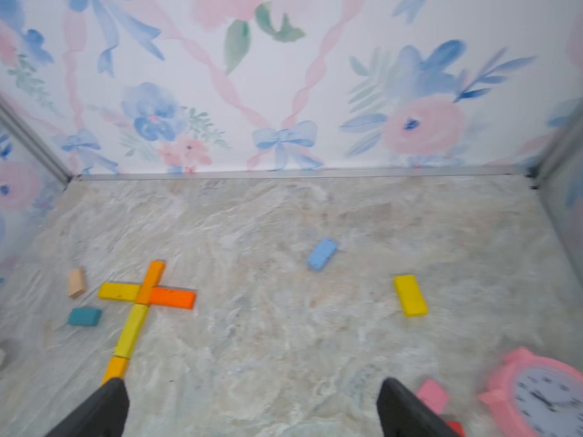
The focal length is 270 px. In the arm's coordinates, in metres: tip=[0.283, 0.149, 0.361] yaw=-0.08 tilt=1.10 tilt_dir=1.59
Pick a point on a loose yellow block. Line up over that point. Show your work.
Loose yellow block: pixel (410, 296)
Going straight down, the gripper lands at: (303, 436)
Gap right in the image ≈ 0.189 m
Gap up in the image ≈ 0.175 m
Image right, in the arm's axes = (cos(yaw), sin(yaw)) = (cos(-0.08), sin(-0.08)) = (0.997, -0.080)
Image up, in the arm's axes = (-sin(yaw), cos(yaw)) = (0.080, 0.997)
Move = gap right × image right + gap up × image up = 0.189 × (0.997, -0.080) + 0.175 × (0.080, 0.997) = (0.202, 0.159) m
Target = tip + move = (0.283, 0.149) + (0.202, 0.159) = (0.485, 0.308) m
Length of the move = √(0.202² + 0.159²) = 0.257 m
Lined up before the move (within 0.02 m)? 0.257 ≥ 0.02, so no
